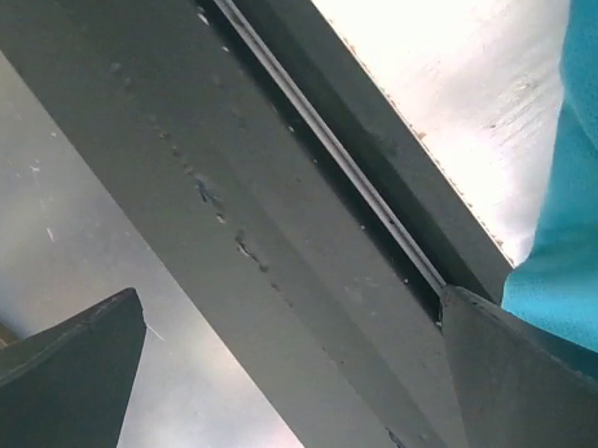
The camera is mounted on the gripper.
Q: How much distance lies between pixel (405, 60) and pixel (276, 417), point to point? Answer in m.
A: approx. 0.217 m
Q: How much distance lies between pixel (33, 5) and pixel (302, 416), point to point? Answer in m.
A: approx. 0.250 m
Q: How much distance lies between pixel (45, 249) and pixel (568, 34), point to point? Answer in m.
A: approx. 0.346 m
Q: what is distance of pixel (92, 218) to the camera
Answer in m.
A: approx. 0.305 m
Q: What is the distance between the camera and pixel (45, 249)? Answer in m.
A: approx. 0.362 m
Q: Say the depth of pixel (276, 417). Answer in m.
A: approx. 0.296 m
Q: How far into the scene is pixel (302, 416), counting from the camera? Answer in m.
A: approx. 0.280 m
